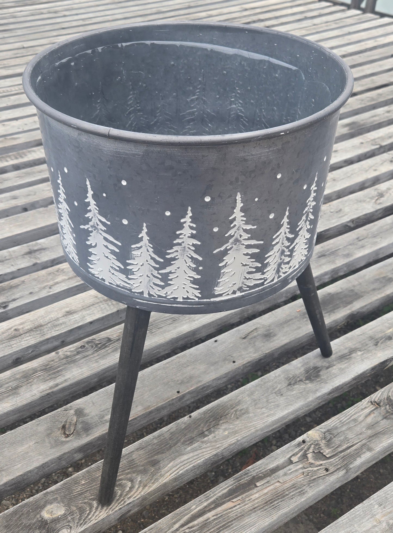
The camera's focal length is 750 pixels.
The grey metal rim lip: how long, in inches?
13.4
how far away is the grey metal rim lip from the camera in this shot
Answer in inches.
30.5
